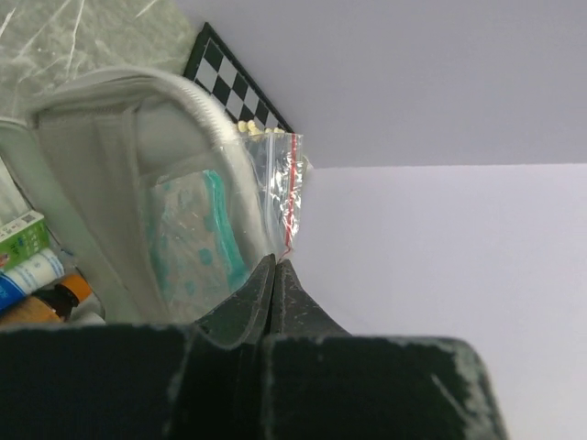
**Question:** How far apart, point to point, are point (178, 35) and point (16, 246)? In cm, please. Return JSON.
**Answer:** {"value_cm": 35.4}

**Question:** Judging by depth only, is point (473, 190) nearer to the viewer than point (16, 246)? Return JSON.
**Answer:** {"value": false}

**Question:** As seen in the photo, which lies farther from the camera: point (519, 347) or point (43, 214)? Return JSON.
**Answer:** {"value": "point (519, 347)"}

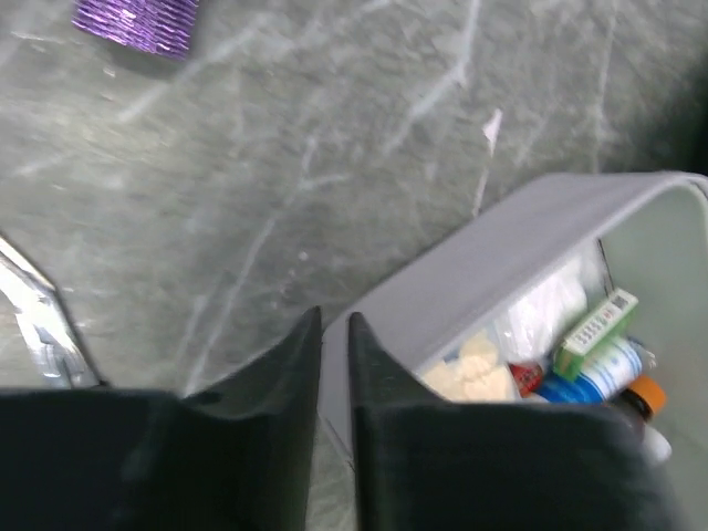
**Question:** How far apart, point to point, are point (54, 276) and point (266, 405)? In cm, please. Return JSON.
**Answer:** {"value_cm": 16.3}

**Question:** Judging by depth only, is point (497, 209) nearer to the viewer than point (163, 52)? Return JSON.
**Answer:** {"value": false}

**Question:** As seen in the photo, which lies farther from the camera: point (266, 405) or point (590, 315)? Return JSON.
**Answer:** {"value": "point (590, 315)"}

